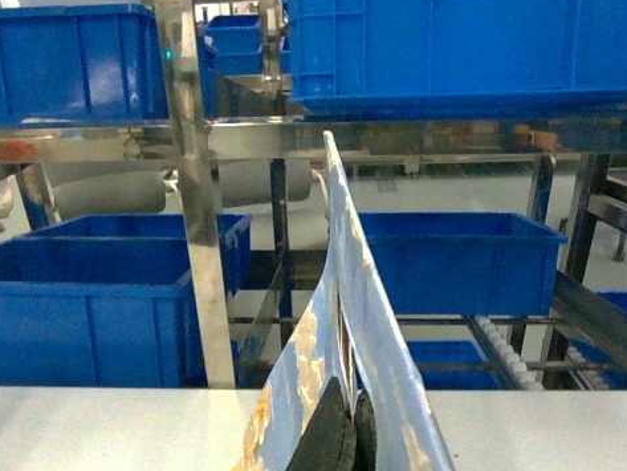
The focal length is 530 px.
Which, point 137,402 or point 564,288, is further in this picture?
point 564,288

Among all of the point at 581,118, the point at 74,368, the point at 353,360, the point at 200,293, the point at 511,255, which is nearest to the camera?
the point at 353,360

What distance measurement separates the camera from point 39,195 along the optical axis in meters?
1.368

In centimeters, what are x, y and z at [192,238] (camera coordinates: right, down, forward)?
(-14.0, 0.4, 61.9)

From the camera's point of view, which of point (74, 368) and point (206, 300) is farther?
point (74, 368)

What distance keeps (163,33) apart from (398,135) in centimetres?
25.4

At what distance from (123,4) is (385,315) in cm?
83.4

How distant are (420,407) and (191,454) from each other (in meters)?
0.581

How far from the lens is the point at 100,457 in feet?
1.924

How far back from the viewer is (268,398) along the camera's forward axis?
18.9 centimetres

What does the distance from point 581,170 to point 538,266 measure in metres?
0.341

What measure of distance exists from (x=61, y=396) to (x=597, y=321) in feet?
3.100

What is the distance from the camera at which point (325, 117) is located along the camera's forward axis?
57.5 cm

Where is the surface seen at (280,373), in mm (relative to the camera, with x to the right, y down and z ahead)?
(-11, 48, 182)

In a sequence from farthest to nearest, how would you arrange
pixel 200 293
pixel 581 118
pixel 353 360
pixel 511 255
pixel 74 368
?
pixel 511 255, pixel 74 368, pixel 200 293, pixel 581 118, pixel 353 360

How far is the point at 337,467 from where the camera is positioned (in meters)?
0.074

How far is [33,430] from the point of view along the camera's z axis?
62.7 cm

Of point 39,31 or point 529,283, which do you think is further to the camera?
point 529,283

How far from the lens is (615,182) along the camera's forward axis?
120.7 centimetres

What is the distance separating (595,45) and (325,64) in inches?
10.01

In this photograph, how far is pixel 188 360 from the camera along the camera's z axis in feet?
2.566

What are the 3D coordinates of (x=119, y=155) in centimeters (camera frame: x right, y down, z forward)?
(-21.3, -8.7, 59.0)

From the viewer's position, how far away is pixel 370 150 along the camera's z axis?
22.21 inches
